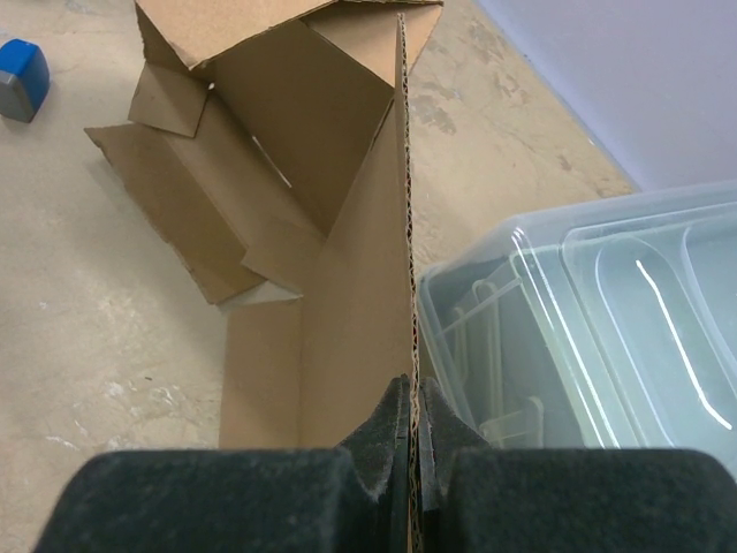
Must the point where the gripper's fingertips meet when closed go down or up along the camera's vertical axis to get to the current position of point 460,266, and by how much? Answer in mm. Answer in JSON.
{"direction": "up", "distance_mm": 34}

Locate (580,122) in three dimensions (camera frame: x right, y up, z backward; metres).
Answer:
(0.291, 0.211, -0.658)

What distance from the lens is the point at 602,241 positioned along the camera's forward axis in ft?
0.881

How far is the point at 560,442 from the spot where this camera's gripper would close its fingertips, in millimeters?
144

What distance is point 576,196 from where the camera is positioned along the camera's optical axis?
58.4 centimetres

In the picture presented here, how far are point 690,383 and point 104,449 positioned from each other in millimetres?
373

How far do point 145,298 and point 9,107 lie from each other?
7.33 inches

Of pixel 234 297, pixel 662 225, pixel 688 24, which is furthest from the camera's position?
pixel 688 24

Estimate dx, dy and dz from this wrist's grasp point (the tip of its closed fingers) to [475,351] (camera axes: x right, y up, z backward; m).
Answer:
(0.053, -0.019, -0.159)

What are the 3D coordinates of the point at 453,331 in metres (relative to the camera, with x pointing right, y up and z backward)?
(0.056, -0.036, -0.323)

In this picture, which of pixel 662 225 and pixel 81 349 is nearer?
pixel 662 225

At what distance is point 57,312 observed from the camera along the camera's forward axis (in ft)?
1.269

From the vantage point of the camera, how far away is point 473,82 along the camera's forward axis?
0.610 m

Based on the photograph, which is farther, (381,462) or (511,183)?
(511,183)

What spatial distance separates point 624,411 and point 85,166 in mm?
439

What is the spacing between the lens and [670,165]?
1.974ft

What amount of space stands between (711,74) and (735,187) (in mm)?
270

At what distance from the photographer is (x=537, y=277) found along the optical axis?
0.255 m

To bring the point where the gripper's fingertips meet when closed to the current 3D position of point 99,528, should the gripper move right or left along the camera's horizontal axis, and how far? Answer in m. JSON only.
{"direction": "left", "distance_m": 0.031}

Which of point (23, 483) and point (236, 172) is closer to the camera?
point (23, 483)

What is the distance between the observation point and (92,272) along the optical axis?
1.329ft

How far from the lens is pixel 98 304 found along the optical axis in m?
0.396

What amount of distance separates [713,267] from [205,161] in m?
0.407

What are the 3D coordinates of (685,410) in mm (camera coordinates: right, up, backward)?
(161, -68, -235)

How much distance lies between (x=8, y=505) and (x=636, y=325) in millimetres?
394

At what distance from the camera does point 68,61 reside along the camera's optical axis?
1.544ft

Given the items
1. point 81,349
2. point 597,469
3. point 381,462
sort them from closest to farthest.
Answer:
1. point 597,469
2. point 381,462
3. point 81,349
